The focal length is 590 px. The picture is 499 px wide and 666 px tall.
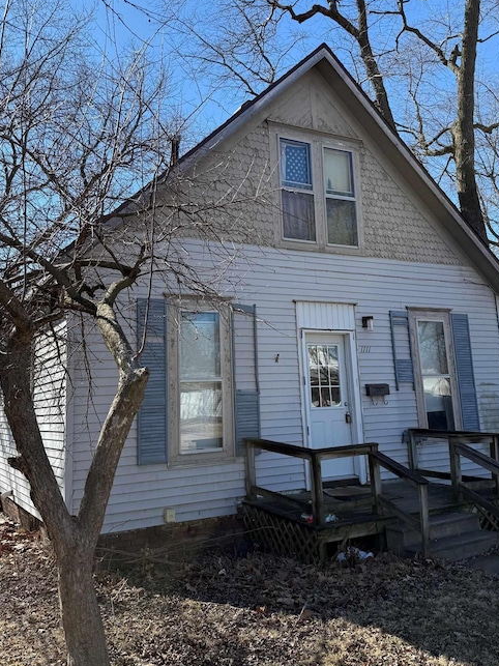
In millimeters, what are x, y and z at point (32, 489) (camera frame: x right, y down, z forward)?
(-1251, 897, 3474)

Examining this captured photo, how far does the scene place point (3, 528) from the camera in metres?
8.98

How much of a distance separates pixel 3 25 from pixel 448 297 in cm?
808

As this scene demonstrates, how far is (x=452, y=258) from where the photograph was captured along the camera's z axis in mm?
10321

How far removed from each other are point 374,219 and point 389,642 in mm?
6393

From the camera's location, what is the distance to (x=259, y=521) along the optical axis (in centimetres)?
727

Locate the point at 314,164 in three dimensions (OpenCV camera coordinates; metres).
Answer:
(1.00, -2.62, 9.02)

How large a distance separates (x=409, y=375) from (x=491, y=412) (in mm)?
2080

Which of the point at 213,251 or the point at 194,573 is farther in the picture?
the point at 213,251

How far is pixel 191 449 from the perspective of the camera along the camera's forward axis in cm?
741

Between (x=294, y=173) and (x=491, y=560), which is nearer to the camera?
(x=491, y=560)

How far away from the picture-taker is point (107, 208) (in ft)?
17.6

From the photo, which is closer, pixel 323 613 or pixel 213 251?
pixel 323 613

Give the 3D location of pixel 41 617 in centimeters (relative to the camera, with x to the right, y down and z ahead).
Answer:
(-184, 252, 543)

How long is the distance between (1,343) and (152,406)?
2991 millimetres

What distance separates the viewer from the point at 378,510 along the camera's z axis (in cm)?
714

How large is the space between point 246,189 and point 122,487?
427cm

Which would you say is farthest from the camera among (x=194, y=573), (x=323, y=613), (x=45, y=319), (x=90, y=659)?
(x=194, y=573)

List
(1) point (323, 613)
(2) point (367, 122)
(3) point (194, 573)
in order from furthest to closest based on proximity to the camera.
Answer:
(2) point (367, 122), (3) point (194, 573), (1) point (323, 613)

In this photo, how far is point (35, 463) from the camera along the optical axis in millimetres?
3513

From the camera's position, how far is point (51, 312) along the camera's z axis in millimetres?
4998

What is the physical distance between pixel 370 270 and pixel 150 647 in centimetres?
625

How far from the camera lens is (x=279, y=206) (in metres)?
8.47
